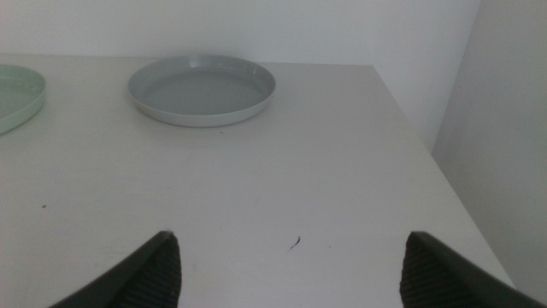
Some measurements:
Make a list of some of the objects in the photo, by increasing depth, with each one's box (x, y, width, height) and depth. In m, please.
- light green round tray: [0, 64, 45, 70], 0.503 m
- gray round tray: [128, 56, 147, 71], 0.521 m

